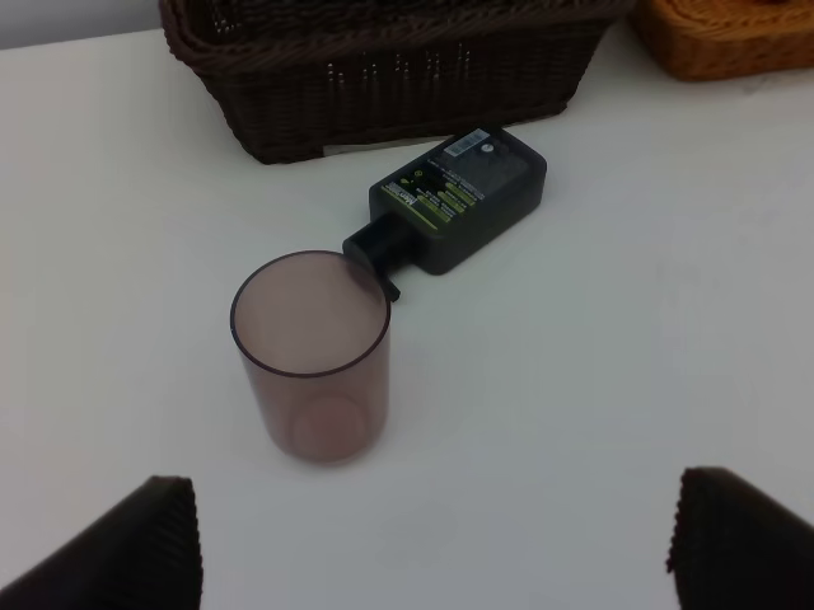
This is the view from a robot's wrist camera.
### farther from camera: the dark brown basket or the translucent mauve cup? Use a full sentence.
For the dark brown basket versus the translucent mauve cup, the deeper object is the dark brown basket.

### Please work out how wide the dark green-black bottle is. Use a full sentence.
Measured across, the dark green-black bottle comes to 6.8 cm.

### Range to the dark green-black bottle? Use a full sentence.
Relative to the camera, the dark green-black bottle sits at a depth of 45.7 cm.

